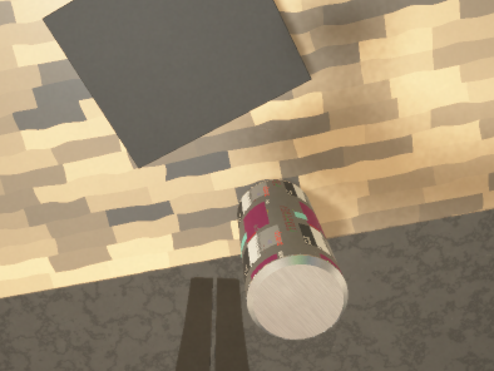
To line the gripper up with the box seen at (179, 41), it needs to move 3 centimetres left.
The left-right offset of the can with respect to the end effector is 4 centimetres right.
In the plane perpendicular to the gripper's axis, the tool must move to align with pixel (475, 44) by 20 centimetres right and 2 centimetres up.
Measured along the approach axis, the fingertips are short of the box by 22 centimetres.
